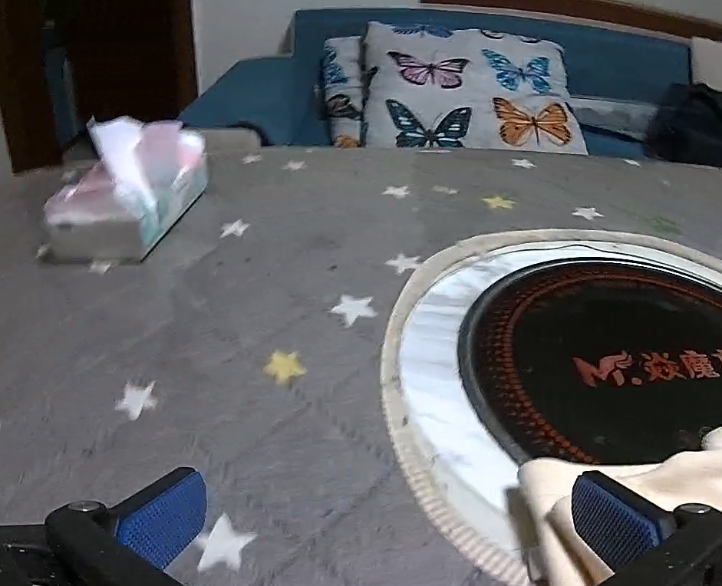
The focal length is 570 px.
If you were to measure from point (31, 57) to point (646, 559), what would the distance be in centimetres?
254.2

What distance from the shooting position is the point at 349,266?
0.36 meters

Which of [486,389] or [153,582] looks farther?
[486,389]

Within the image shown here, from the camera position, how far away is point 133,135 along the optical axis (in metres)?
0.38

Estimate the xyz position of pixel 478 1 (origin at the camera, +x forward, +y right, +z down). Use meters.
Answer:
(1.884, 0.417, -1.085)

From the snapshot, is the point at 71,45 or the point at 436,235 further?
the point at 71,45

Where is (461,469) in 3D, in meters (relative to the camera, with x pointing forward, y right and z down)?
(0.227, 0.042, 0.073)

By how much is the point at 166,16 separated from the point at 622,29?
170.8 centimetres

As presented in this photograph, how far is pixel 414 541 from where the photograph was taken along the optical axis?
0.20 meters

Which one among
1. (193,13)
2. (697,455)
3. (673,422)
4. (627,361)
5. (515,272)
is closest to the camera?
(697,455)

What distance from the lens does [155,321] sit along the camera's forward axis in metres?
0.32

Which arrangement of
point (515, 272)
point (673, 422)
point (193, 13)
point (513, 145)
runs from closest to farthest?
point (673, 422)
point (515, 272)
point (513, 145)
point (193, 13)

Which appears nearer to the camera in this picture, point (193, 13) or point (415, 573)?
point (415, 573)

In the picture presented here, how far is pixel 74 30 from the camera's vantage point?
2170mm

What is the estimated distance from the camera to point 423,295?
13.27 inches

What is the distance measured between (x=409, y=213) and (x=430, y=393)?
0.20 metres

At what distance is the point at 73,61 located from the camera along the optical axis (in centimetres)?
228.6

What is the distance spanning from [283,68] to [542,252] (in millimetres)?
1363

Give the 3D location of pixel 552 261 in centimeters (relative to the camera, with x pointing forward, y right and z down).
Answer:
(37.8, 13.2, -2.3)

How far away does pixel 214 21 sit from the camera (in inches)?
69.39

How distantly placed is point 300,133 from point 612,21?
4.475ft

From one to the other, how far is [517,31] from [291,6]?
74.2 centimetres

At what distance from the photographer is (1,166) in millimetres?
2005
